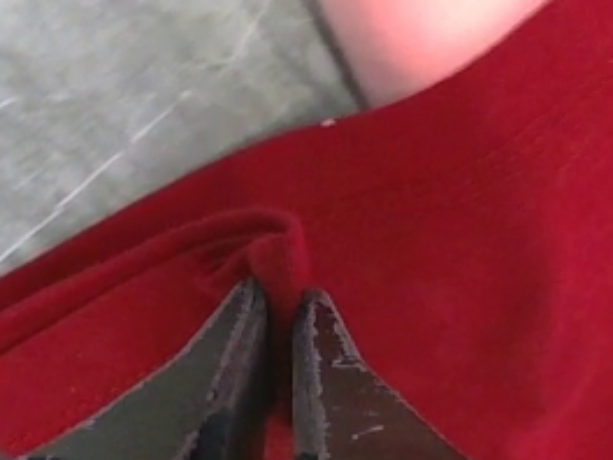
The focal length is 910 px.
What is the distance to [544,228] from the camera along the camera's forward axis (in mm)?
196

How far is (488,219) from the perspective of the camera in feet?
0.632

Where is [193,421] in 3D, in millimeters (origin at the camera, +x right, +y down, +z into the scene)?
(-11, 19, 90)

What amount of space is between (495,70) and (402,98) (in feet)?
0.063

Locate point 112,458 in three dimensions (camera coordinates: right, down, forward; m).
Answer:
(-0.017, 0.020, 0.079)

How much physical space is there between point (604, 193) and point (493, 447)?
0.064 m

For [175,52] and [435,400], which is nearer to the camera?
[175,52]

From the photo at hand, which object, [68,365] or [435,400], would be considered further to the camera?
[435,400]

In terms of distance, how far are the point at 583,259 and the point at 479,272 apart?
2.7 cm

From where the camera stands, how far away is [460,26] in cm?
17.2

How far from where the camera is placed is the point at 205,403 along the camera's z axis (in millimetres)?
95

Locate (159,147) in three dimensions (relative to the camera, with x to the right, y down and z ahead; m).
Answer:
(-0.031, -0.017, 0.189)

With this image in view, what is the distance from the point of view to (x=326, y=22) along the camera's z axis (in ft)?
0.627

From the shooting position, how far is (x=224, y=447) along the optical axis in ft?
0.276

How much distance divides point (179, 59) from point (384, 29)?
0.043 meters

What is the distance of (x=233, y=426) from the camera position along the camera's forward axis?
9.1 centimetres

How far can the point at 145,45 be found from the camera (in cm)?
18.3

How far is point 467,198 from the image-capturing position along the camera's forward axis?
0.190m

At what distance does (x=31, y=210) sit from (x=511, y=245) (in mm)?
101

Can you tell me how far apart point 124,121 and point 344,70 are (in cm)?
4.8
